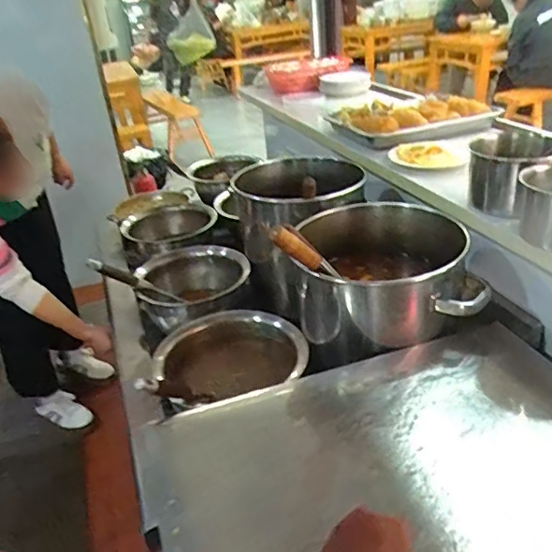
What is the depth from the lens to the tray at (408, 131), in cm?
134.1
